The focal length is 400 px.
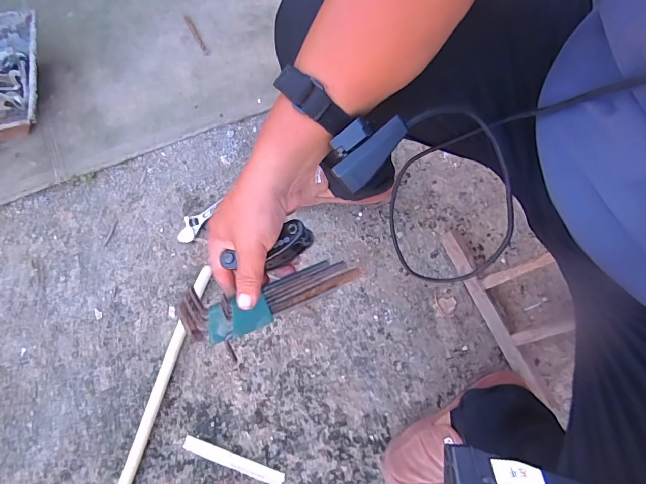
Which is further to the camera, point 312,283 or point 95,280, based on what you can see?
point 95,280

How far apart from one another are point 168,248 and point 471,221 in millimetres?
604

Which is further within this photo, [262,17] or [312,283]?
[262,17]

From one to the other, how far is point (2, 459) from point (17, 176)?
20.42 inches

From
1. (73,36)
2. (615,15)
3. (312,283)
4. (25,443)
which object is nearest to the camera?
(615,15)

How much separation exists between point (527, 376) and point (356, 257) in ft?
1.143

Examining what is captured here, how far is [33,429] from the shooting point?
26.18 inches

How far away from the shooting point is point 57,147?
774 millimetres

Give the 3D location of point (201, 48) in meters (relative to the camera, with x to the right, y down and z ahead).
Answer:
(-0.285, -0.454, 0.865)

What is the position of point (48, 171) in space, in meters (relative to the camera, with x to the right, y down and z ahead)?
(-0.578, -0.148, 0.772)

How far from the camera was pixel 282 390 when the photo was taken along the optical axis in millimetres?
717

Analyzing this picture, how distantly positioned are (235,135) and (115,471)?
64.8 cm

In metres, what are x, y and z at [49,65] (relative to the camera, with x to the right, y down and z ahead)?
(-0.631, -0.405, 0.825)

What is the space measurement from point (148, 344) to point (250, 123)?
49.2 centimetres

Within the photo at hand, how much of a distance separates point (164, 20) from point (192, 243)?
55.3 cm

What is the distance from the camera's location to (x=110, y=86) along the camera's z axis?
817mm

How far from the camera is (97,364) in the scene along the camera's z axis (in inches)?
27.62

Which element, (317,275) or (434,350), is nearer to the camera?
(317,275)

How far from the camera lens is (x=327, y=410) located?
71.5 cm

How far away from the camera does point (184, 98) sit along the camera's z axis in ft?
2.714

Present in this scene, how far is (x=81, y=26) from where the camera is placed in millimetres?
847

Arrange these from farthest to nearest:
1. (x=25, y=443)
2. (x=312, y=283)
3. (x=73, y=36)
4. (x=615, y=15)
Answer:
(x=73, y=36), (x=25, y=443), (x=312, y=283), (x=615, y=15)

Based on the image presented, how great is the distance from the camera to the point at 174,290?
2.445ft
